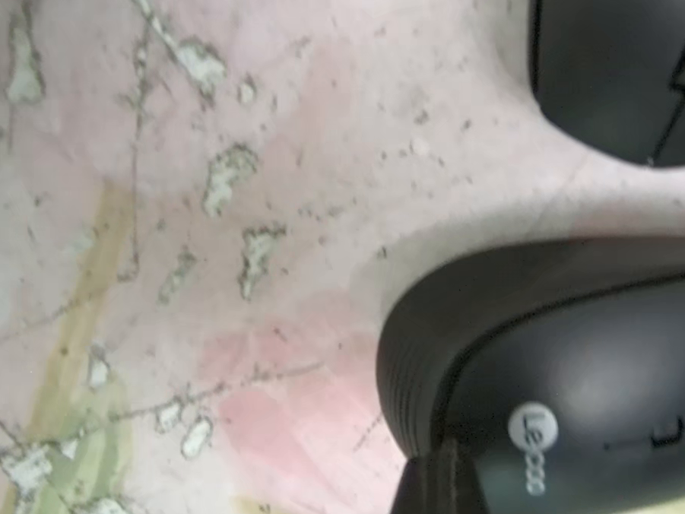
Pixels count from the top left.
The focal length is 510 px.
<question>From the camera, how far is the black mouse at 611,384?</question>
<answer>Depth: 9.1 cm.</answer>
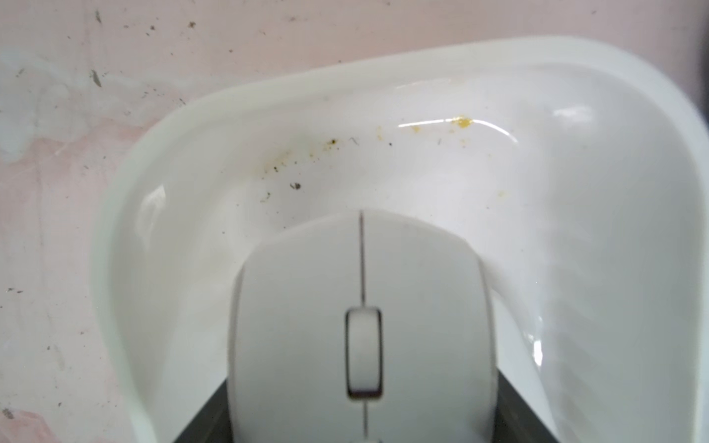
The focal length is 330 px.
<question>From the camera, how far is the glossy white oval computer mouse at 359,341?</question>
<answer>Depth: 6.7 cm.</answer>
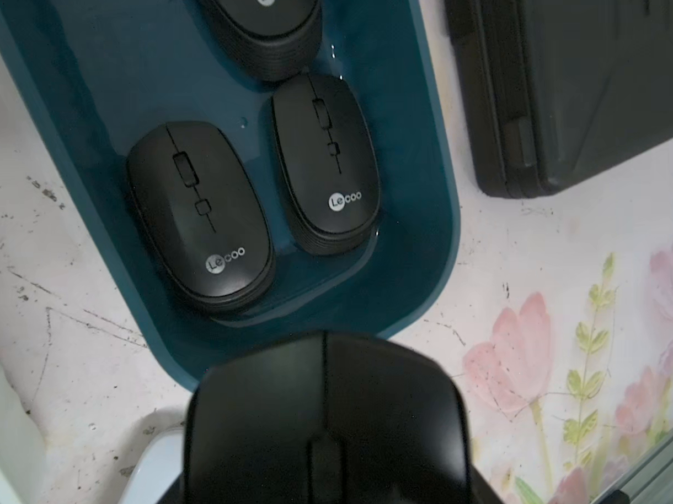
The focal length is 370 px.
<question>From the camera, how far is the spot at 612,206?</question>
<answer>Depth: 35.8 cm.</answer>
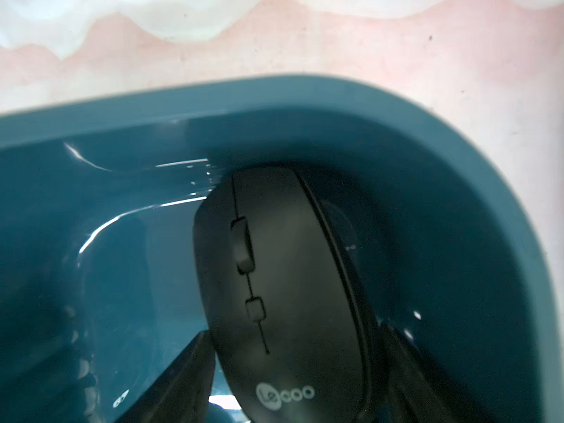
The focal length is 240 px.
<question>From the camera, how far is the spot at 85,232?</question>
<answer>Depth: 10.4 cm.</answer>
